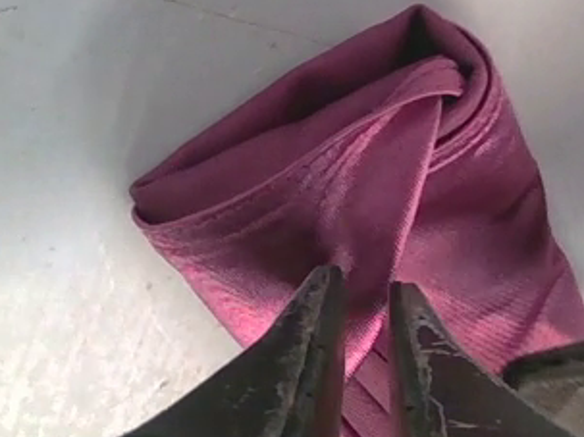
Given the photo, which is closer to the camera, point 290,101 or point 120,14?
point 120,14

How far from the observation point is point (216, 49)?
158 millimetres

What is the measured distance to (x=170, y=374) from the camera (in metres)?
0.178

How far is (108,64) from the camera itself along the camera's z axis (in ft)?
0.483

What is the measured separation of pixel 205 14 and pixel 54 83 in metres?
0.030

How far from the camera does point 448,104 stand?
173 millimetres

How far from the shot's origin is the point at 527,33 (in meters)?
0.205

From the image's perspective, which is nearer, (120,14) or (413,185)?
(120,14)

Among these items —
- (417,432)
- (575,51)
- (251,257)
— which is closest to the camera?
(417,432)

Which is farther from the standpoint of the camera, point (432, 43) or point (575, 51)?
point (575, 51)

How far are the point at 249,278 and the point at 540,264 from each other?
0.091 m

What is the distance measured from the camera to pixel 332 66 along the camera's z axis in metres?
0.168

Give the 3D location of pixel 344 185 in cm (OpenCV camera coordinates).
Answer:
(1.1, -0.7, 16.4)

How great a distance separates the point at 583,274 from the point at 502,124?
9.5 cm

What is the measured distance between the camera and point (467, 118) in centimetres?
17.5

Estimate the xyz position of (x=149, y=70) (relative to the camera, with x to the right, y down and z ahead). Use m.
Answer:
(-0.025, -0.027, 0.152)

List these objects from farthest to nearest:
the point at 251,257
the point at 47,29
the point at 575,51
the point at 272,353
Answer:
1. the point at 575,51
2. the point at 251,257
3. the point at 47,29
4. the point at 272,353

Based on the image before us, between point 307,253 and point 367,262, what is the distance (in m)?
0.013

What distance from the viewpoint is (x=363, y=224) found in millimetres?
166

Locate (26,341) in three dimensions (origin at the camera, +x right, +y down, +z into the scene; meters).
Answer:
(-0.048, 0.022, 0.157)

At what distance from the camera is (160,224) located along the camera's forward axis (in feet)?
0.509

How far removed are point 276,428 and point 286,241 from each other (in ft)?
0.270

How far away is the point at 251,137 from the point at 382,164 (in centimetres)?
2.7
